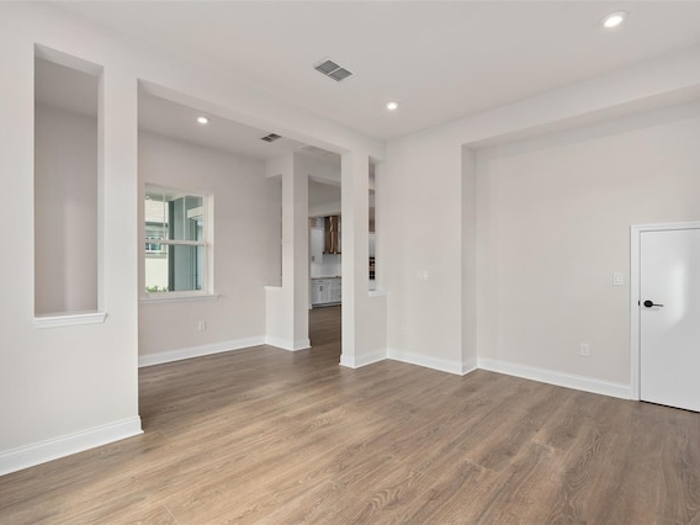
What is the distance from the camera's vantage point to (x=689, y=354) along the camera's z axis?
321cm

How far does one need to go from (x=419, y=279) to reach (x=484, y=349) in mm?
1184

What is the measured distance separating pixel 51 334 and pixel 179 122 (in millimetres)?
2889

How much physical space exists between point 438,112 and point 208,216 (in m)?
3.50

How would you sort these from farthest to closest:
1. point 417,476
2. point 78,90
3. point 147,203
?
point 147,203 > point 78,90 > point 417,476

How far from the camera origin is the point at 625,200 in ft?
11.6

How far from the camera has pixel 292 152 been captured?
5.61 metres

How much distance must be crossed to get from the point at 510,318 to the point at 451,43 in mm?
3003

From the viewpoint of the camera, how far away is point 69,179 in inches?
164

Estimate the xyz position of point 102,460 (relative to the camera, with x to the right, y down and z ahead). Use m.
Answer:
(-1.62, 1.30, 2.50)

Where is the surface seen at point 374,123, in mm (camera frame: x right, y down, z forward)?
(299, -1687, 4520)

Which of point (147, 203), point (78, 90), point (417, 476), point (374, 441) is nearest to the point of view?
point (417, 476)

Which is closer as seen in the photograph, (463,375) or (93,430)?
(93,430)

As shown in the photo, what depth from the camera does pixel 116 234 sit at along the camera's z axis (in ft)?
9.09

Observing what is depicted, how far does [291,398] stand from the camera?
3633 mm

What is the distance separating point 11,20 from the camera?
2.39m

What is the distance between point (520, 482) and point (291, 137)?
374 centimetres

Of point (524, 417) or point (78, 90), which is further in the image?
point (78, 90)

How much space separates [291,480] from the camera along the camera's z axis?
227 centimetres

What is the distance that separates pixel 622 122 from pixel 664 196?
0.82 meters

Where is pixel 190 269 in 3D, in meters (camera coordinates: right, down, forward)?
(-2.31, 0.10, 5.49)

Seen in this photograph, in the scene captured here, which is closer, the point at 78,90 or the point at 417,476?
the point at 417,476

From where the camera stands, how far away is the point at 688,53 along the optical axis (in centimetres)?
289
